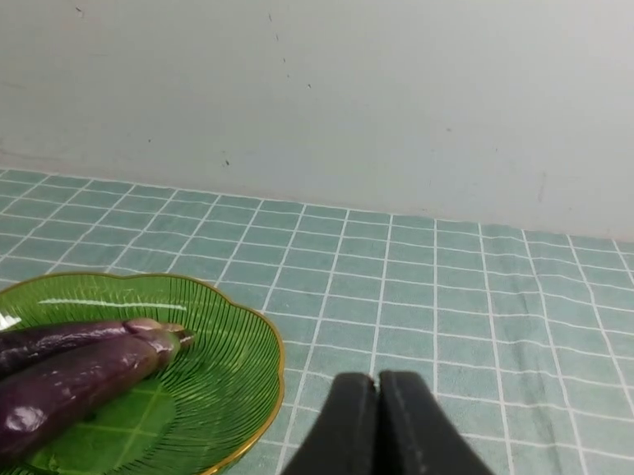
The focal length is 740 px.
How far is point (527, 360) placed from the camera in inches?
22.74

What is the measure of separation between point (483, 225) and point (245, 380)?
1.259 feet

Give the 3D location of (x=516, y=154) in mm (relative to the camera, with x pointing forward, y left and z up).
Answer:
(773, -210, 87)

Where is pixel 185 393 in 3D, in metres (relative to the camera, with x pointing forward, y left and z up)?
(0.518, 0.090, -0.107)

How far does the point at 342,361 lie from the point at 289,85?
0.335 metres

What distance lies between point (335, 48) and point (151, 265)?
0.926 feet

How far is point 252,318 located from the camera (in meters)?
0.543

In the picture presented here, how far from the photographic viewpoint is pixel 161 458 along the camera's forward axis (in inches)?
18.12

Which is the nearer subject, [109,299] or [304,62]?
[109,299]

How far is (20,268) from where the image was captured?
66.4 cm

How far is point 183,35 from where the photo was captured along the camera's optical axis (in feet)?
2.542

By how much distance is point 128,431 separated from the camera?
482 mm

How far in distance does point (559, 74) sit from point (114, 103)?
0.469 metres

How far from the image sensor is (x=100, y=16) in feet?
2.563

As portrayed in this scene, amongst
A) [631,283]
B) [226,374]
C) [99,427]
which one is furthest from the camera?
[631,283]

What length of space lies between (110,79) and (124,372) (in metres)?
0.418

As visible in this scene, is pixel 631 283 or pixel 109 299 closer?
pixel 109 299

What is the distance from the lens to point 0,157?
875 mm

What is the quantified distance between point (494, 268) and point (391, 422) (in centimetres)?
64.2

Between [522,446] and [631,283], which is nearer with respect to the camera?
[522,446]

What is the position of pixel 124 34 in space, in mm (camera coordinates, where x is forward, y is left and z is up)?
(786, 199, 211)

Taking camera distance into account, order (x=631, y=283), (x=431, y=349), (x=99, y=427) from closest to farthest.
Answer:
(x=99, y=427) < (x=431, y=349) < (x=631, y=283)

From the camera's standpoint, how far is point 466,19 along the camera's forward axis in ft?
2.353
